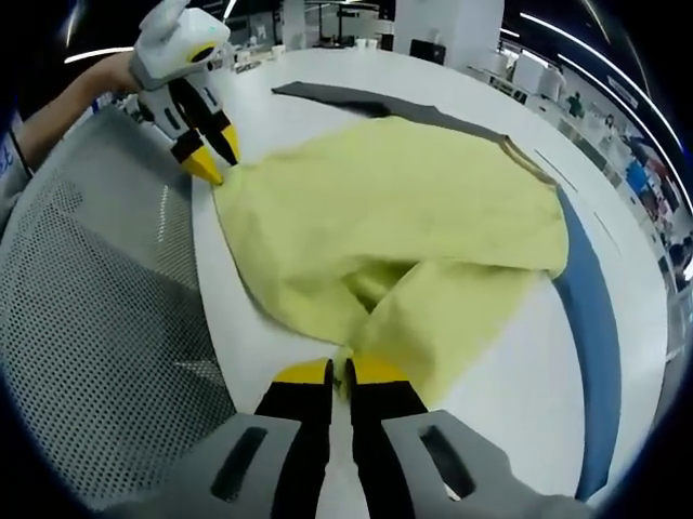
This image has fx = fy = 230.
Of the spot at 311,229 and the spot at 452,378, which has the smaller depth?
the spot at 452,378

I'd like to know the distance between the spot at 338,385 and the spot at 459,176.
0.227m

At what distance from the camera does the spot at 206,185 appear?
0.207m

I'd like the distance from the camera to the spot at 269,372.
0.117m

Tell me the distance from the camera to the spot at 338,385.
0.114m

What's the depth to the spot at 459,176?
0.212m

